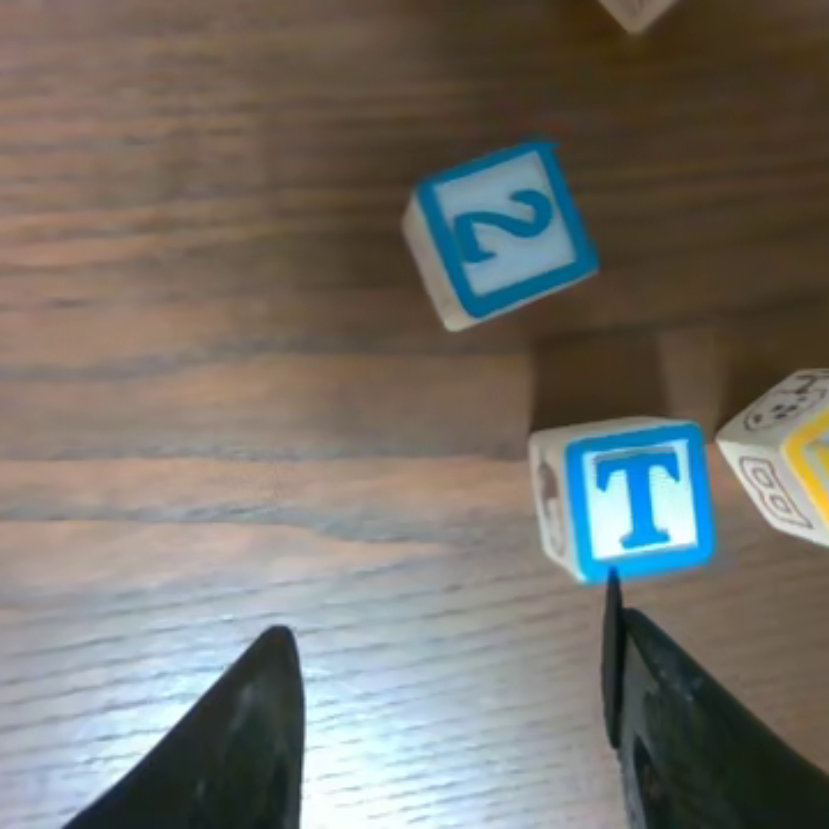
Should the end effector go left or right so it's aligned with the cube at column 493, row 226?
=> I'd say right.
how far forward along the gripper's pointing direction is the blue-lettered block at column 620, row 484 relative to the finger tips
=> About 6.2 centimetres.
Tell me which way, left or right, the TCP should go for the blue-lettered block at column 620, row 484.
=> Going by the photo, right.
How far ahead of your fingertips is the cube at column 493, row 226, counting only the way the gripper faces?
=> 7.9 centimetres or so.
